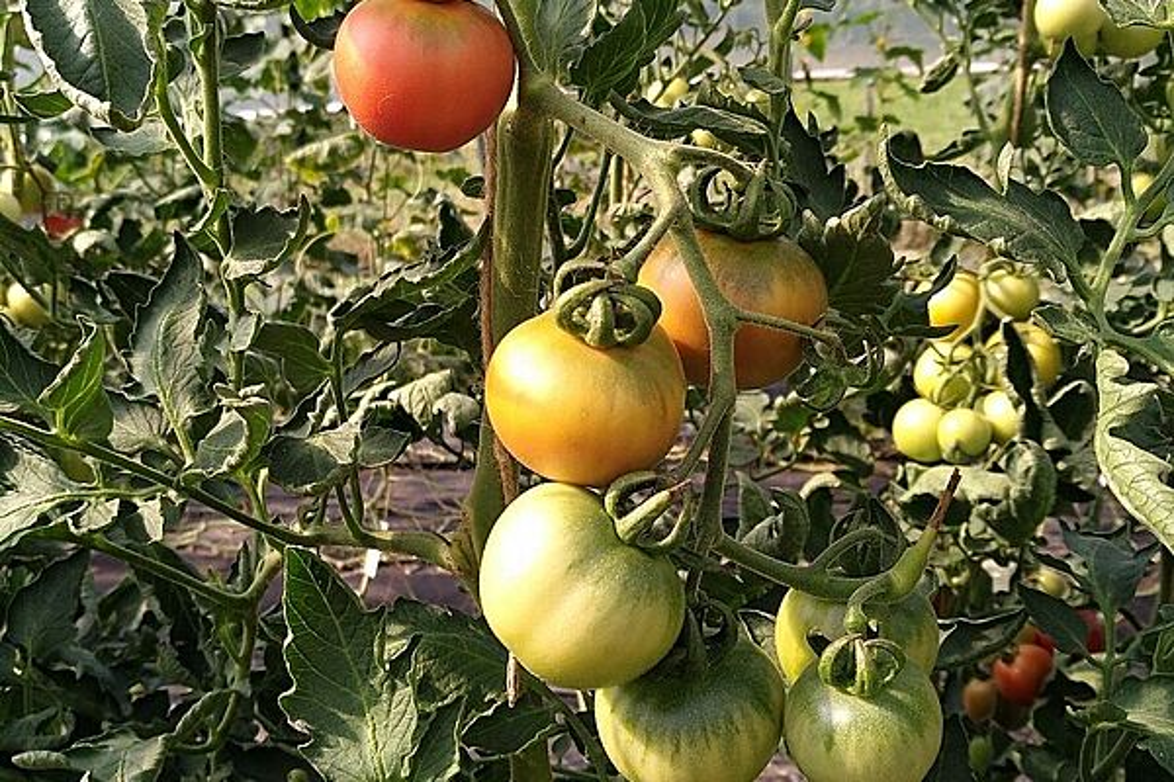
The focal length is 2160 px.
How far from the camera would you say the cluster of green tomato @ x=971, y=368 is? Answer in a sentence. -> Measured from the camera, the cluster of green tomato @ x=971, y=368 is 1412 mm away.
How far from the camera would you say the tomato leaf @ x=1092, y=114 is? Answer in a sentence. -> Measured from the camera, the tomato leaf @ x=1092, y=114 is 945 mm away.
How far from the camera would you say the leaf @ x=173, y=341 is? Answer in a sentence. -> Measured from the camera, the leaf @ x=173, y=341 is 931 mm away.
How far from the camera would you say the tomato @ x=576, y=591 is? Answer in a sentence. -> Measured from the camera, the tomato @ x=576, y=591 is 752 mm away.
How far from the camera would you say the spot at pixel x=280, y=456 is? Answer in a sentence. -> Measured from the camera, the spot at pixel x=280, y=456 is 874 mm away.
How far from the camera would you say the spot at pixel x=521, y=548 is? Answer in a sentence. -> Measured from the camera, the spot at pixel x=521, y=548 is 758 mm away.
